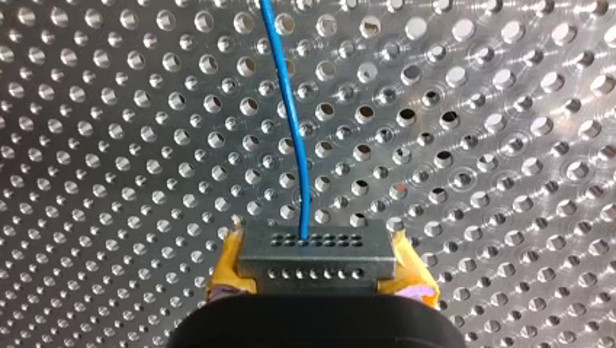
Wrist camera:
the perforated metal bench at <109, 145> z-depth (mm): 256
pixel <337, 48> distance from lens (mm): 205
distance camera to pixel <522, 161> (mm): 210
pixel <416, 271> camera distance (mm): 116
depth of pixel <57, 273> (mm): 316
pixel <545, 212> camera distance (mm): 218
spatial distance the perforated metal bench at <109, 145> to pixel <416, 271> (mm): 206
pixel <446, 155> z distance from camera (mm): 217
